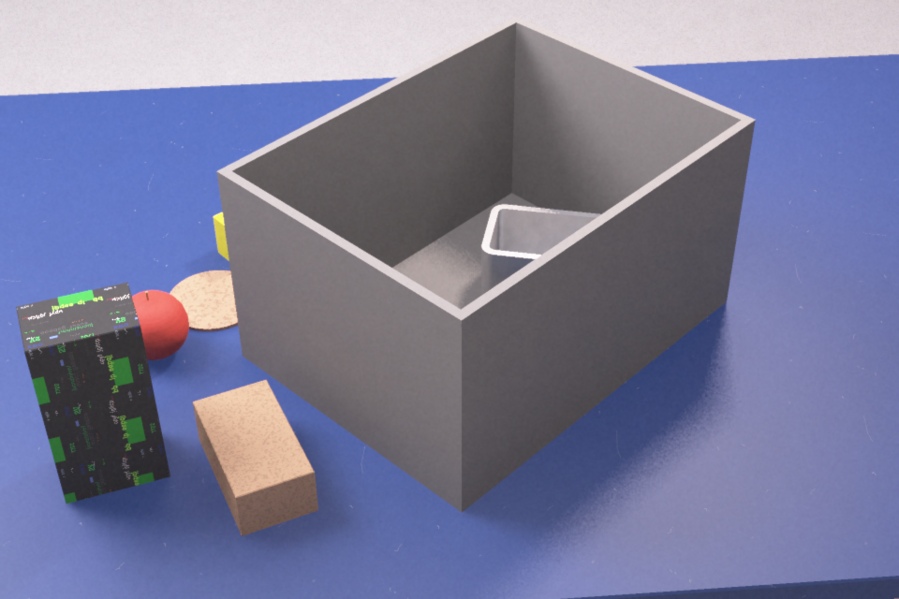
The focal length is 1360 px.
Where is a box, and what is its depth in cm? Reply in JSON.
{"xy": [256, 457], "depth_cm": 117.1}
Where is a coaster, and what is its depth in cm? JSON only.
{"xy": [208, 300], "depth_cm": 140.8}
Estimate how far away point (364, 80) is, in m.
1.762
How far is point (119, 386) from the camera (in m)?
1.137
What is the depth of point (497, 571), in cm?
113.5
